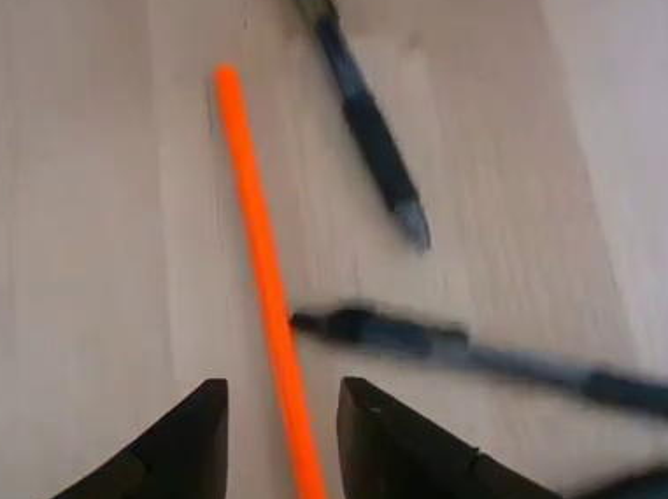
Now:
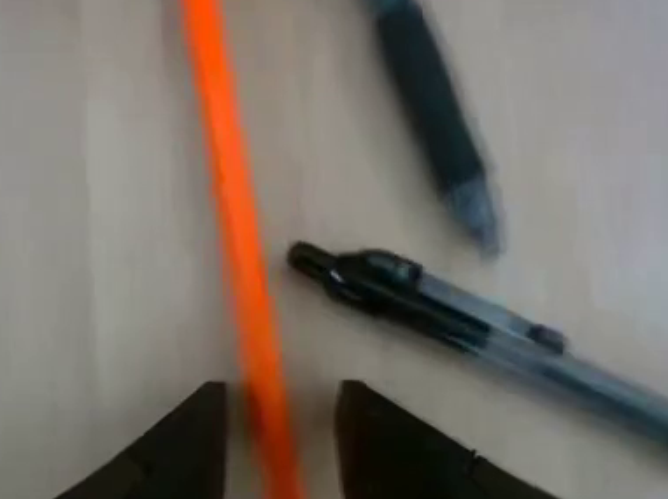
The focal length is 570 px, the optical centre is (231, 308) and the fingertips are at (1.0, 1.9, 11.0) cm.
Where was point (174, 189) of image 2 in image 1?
[220, 225]
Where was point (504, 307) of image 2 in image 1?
[434, 312]
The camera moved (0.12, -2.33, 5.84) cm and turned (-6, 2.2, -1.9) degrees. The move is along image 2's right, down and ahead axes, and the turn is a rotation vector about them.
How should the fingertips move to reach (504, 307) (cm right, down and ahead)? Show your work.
Same point in image 1: (434, 312)
Lens distortion: small
Without the rotation = (434, 312) rotated by (6, -2.2, 1.9) degrees = (411, 259)
Disparity in x = 411 - 504 = -93 px
Pixels from centre = 411 - 231 = 180 px
Depth = (focal length × move right - pixels from centre × move ahead) / disparity = (570 × 0.12 - 180 × 5.84) / (-93) = (68.4 - 1051.2) / (-93) = -982.8 / (-93) = 10.6 cm
Right of the camera = (x - centre x) × depth / focal length = (504 - 231) × 10.6 / 570 = 5.1 cm
Down from the camera = (y - centre y) × depth / focal length = (307 - 308) × 10.6 / 570 = 0.0 cm
Offset = (right, down, depth) - fingertips = (5.1, 0.0, 10.6) - (1.0, 1.9, 11.0) = (4.1, -1.9, -0.4) cm
If I closed now, would that point be between the fingertips? no
